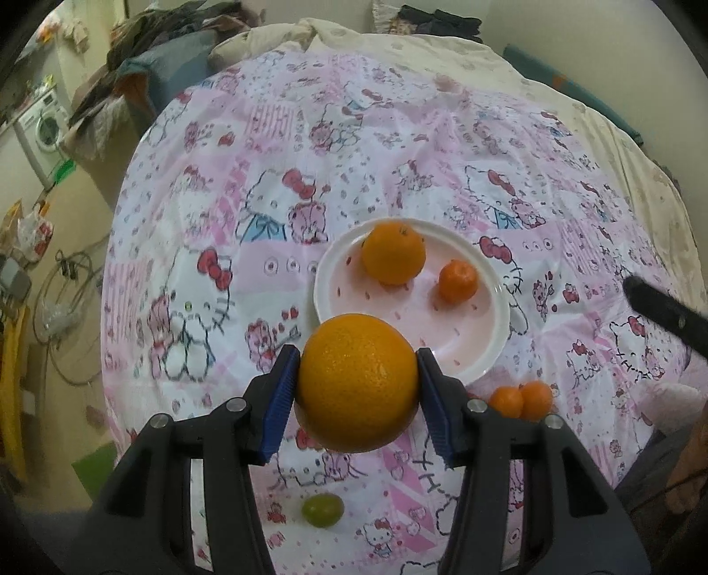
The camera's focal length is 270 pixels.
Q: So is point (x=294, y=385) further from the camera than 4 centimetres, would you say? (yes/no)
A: Yes
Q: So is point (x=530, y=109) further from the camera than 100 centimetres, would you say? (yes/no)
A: No
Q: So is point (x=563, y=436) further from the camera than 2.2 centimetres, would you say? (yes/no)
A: Yes
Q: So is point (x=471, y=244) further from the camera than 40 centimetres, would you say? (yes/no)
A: No
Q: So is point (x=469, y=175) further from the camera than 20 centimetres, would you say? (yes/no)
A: Yes
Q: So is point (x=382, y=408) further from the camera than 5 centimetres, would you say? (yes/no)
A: Yes
